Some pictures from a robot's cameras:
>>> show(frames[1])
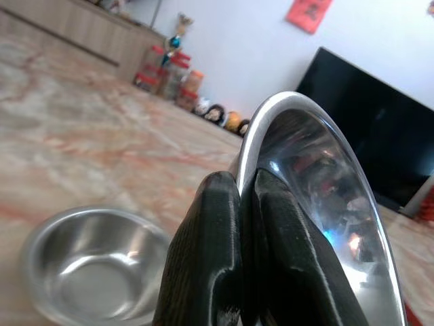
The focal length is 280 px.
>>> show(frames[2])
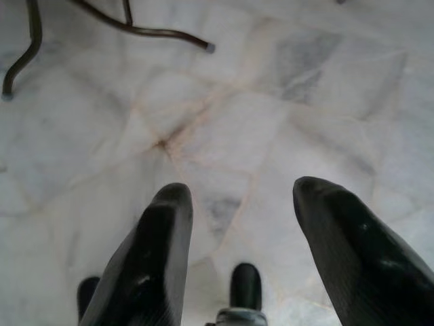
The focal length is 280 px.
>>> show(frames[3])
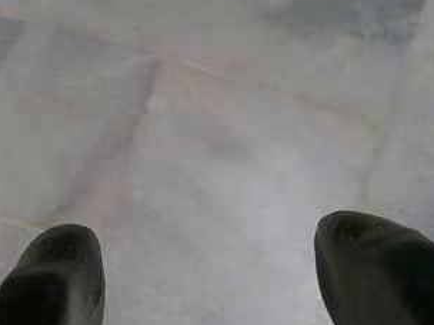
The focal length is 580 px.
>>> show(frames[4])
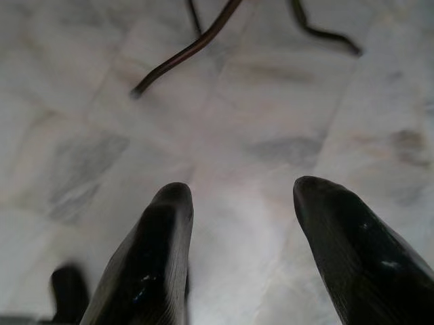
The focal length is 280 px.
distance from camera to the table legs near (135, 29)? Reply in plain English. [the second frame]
The z-distance from the camera to the table legs near (135, 29) is 718 mm.
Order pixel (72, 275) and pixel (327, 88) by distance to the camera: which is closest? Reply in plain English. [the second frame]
Between pixel (327, 88) and pixel (72, 275), the nearer to the camera turns out to be pixel (72, 275).
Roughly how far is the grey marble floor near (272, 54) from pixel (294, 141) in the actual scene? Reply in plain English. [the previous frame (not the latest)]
The vector from the grey marble floor near (272, 54) to pixel (294, 141) has a length of 114 mm.
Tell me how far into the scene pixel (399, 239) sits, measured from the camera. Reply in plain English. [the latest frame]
The distance from the camera to pixel (399, 239) is 66 mm.
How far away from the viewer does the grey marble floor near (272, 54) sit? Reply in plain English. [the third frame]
The grey marble floor near (272, 54) is at a depth of 731 mm.
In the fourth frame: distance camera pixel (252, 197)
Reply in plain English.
Pixel (252, 197) lies at roughly 692 mm from the camera.
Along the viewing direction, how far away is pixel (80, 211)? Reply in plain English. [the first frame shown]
The z-distance from the camera to pixel (80, 211) is 225 mm.
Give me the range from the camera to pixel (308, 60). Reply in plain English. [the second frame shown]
The distance from the camera to pixel (308, 60) comes out to 819 mm.
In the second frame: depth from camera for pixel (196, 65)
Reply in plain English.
From the lens, pixel (196, 65) is about 831 mm away.
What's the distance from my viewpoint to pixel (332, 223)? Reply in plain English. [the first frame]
The camera sees pixel (332, 223) at a depth of 196 mm.
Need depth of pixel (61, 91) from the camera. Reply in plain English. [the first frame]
The distance from the camera to pixel (61, 91) is 562 mm.
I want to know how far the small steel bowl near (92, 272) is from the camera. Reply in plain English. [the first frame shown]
The distance between the lens and the small steel bowl near (92, 272) is 220 mm.
